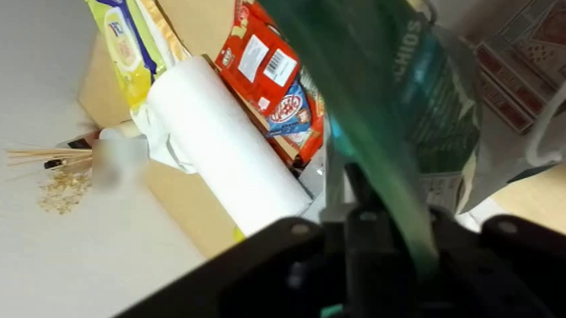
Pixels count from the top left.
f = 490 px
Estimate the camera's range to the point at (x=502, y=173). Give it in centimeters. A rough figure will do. about 29 cm
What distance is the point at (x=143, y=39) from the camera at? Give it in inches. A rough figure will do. about 30 in
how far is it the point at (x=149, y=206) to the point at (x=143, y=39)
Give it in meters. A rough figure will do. about 0.33 m
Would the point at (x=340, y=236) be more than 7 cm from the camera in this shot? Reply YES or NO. YES
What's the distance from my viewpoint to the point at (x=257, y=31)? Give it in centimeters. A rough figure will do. about 66 cm
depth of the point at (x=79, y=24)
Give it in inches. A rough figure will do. about 46 in
